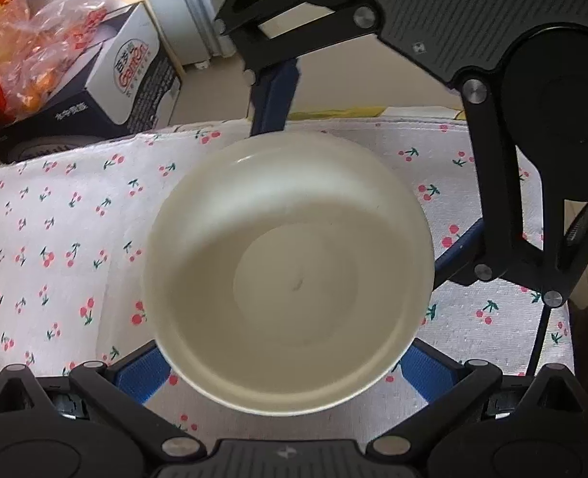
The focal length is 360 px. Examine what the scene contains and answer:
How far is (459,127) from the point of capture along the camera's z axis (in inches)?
7.73

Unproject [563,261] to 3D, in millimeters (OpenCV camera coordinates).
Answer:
(85, 6, 89)

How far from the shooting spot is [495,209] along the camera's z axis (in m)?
0.095

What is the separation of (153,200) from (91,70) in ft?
1.320

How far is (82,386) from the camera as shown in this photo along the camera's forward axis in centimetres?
7.3

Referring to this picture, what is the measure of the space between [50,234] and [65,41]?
41.4 centimetres

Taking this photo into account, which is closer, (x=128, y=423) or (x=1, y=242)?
(x=128, y=423)

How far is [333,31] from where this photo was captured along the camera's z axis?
0.100 meters

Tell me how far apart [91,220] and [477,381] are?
0.238 meters

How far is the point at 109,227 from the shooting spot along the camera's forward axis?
0.212m

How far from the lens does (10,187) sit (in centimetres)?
25.5

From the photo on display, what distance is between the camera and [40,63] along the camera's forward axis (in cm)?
40.3

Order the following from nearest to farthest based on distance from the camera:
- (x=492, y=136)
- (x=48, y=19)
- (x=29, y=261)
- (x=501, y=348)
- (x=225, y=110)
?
(x=492, y=136) → (x=501, y=348) → (x=29, y=261) → (x=48, y=19) → (x=225, y=110)

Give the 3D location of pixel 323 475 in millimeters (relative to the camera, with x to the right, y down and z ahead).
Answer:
(5, 38, 48)

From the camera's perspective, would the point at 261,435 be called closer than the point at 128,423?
No

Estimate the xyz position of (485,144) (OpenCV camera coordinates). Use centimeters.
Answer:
(5.2, -2.6, 8.6)

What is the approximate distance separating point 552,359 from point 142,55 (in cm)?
71.4

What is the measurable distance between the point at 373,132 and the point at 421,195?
5.1 cm

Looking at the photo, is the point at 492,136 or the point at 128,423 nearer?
the point at 128,423

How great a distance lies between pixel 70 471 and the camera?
0.043m

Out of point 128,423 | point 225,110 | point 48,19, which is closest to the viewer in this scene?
point 128,423

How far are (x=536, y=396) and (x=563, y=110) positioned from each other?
0.070 metres

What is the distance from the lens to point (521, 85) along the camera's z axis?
0.070 meters
